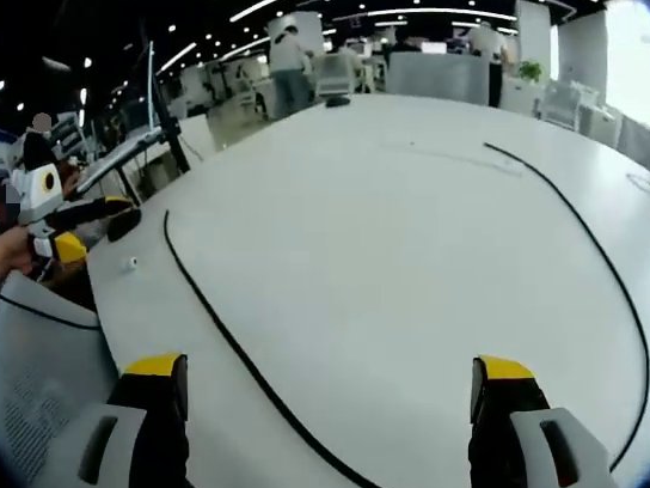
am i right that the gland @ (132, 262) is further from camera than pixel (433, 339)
yes
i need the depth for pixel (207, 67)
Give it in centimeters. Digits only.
424.5
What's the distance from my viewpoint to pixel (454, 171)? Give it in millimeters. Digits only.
367
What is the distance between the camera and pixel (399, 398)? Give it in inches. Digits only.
5.9
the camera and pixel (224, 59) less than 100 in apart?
no
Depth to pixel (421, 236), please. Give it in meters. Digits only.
0.269
